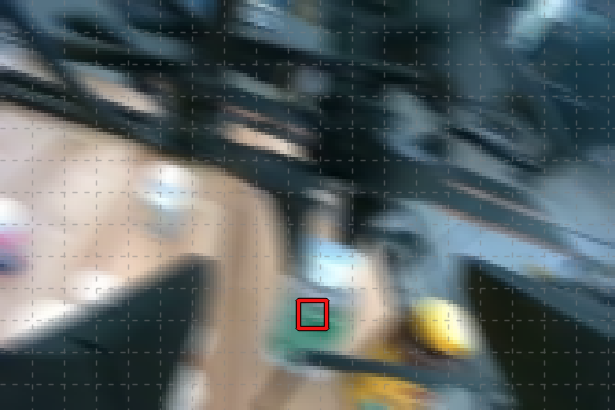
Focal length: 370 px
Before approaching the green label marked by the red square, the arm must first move 0.4 cm to the left and 12.9 cm down.
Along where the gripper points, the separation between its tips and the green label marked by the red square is 15.3 cm.
